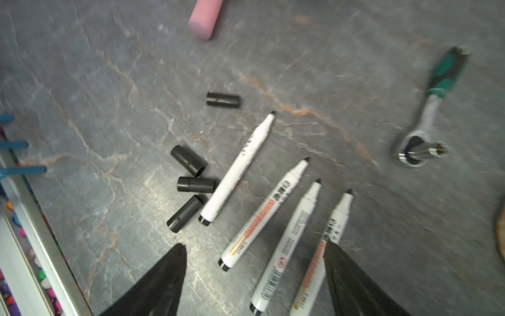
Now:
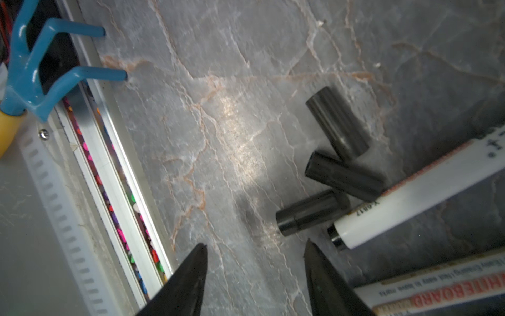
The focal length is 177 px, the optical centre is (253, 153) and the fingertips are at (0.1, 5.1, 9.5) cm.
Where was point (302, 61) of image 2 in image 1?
[168, 137]
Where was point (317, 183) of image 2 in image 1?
[187, 194]
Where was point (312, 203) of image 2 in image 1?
[186, 206]
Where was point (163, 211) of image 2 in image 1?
[77, 267]
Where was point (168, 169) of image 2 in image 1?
[83, 227]
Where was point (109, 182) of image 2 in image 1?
[13, 269]
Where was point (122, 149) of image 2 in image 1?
[35, 228]
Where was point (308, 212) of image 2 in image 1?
[185, 212]
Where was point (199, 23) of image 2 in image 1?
[105, 129]
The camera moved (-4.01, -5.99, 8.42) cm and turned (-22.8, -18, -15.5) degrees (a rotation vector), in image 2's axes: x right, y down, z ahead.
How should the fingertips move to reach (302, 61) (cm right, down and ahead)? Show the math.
Same point in image 1: (168, 137)
Lens distortion: small
Corrected for the turn = (168, 137) rotated by (22.8, 18, 15.5) degrees = (239, 48)
Disparity in x = 239 - 302 = -63 px
Pixels from centre = 239 - 253 = -14 px
Depth = (focal length · move right - pixels from centre · move ahead) / disparity = (177 · (-4.01) - (-14) · 8.42) / (-63) = (-709.77 - (-117.88)) / (-63) = -591.89 / (-63) = 9.4 cm
Right of the camera ≈ 2.6 cm
Down from the camera ≈ -4.5 cm
From the fingertips = (right, down, depth) - fingertips = (2.6, -4.5, 9.4) - (0.1, 5.1, 9.5) = (2.5, -9.6, -0.1) cm
Would closing now pinch that exact spot? no
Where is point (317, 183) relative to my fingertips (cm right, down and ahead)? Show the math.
Same point in image 1: (187, 194)
Lens distortion: small
Corrected for the turn = (187, 194) rotated by (22.8, 18, 15.5) degrees = (247, 112)
Disparity in y = 112 - 183 = -71 px
Pixels from centre = 112 - 153 = -41 px
Depth = (focal length · move down - pixels from centre · move ahead) / disparity = (177 · (-5.99) - (-41) · 8.42) / (-71) = (-1060.23 - (-345.22)) / (-71) = -715.01 / (-71) = 10.1 cm
Right of the camera = (x - centre x) · depth / focal length = (317 - 253) · 10.1 / 177 = 3.7 cm
Down from the camera = (y - centre y) · depth / focal length = (183 - 153) · 10.1 / 177 = 1.7 cm
From the fingertips = (right, down, depth) - fingertips = (3.7, 1.7, 10.1) - (0.1, 5.1, 9.5) = (3.6, -3.4, 0.6) cm
Would closing now pinch that exact spot? no
